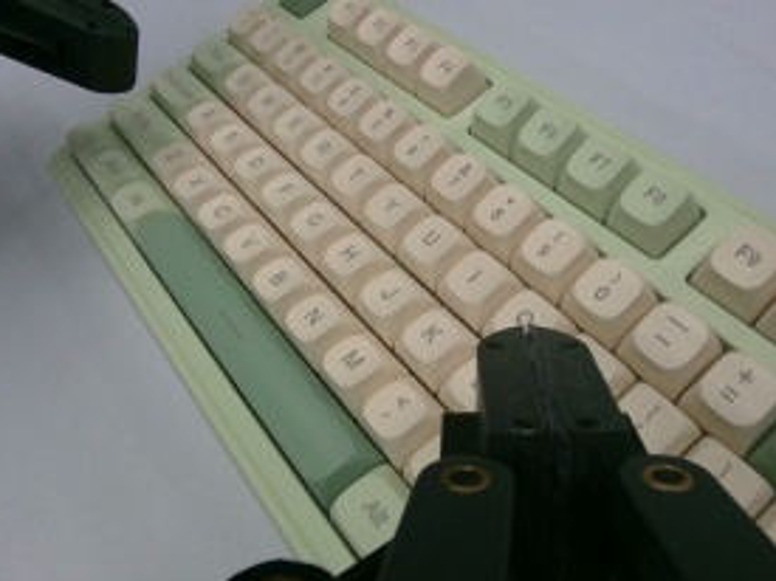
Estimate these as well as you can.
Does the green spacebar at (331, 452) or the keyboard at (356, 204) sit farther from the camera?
The keyboard, it's more distant.

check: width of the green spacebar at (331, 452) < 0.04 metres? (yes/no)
yes

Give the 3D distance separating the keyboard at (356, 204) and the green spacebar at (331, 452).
Close to 7.8 centimetres.

